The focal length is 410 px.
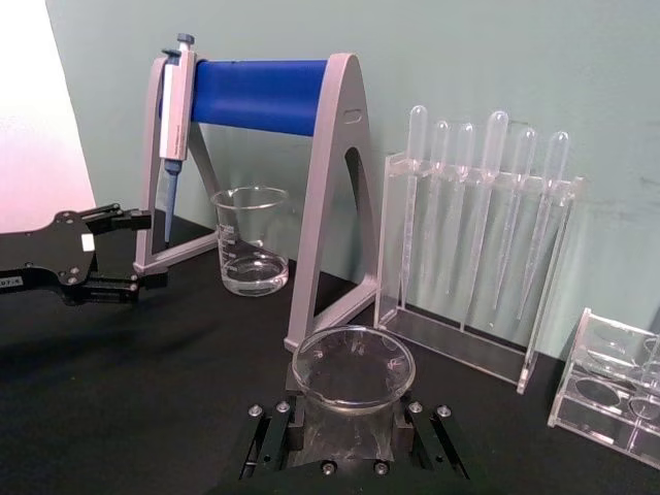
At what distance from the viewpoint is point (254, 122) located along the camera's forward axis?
410 mm

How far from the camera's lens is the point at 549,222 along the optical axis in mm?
361

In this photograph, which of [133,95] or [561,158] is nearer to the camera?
[561,158]

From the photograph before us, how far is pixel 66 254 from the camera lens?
1.031 feet

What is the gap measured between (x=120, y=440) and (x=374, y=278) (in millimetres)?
305

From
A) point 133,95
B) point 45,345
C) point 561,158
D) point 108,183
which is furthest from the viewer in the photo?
point 108,183

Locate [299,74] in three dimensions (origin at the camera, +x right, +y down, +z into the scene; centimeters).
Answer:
(-2.6, -15.9, 37.2)

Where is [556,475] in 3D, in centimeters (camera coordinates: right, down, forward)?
(16.0, 16.0, 28.1)

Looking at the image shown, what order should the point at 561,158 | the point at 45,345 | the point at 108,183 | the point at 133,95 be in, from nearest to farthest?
the point at 561,158 → the point at 45,345 → the point at 133,95 → the point at 108,183

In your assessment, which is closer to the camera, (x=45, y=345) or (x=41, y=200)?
(x=45, y=345)

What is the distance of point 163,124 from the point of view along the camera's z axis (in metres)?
0.454

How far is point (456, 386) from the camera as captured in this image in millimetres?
359

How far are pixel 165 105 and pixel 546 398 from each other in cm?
47.8

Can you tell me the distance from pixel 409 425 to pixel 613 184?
0.297m

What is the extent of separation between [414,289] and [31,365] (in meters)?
0.398

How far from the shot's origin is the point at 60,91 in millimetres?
889

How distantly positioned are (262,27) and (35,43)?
2.095ft

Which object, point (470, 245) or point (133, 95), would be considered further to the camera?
point (133, 95)

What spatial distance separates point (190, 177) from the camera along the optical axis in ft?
2.284

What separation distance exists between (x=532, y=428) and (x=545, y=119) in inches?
9.97

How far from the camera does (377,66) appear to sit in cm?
42.1

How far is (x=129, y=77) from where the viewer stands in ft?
2.383

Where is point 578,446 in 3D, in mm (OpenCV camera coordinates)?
(189, 149, 303)
